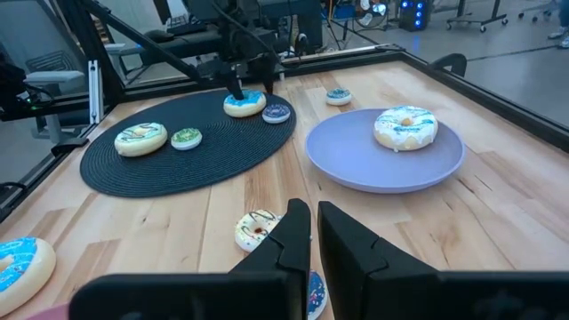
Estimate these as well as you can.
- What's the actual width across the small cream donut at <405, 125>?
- around 3.0 in
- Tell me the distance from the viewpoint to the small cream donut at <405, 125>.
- around 15.1 in
